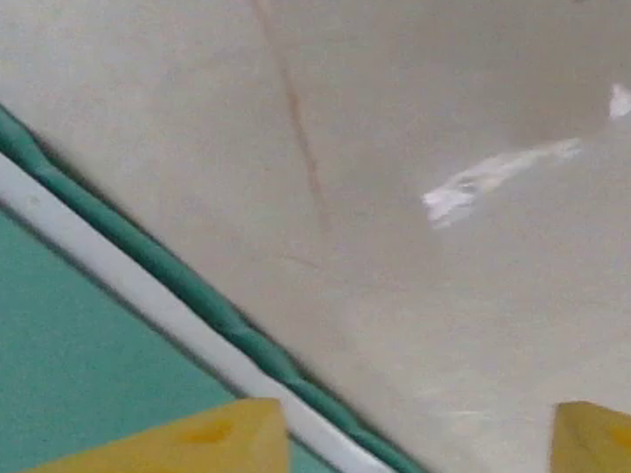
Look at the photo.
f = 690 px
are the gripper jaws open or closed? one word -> Open
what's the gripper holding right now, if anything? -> Nothing, it's empty
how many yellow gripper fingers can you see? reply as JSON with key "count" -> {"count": 2}
So how far away from us is pixel x=294, y=282 in this picture (mm)? -> approximately 135 mm
farther from camera: pixel x=58, y=357 than pixel x=245, y=116? -> yes
In this photo, does the spot @ x=115, y=268 lie less than 300 mm from the point the shot was taken from? -> yes
Give me the direct distance from pixel x=447, y=20 to the spot @ x=115, y=268. Answer in mm. -> approximately 79 mm
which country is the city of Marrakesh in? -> Morocco
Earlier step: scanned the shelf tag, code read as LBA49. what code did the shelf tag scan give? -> The shelf tag scan gave LBA49.
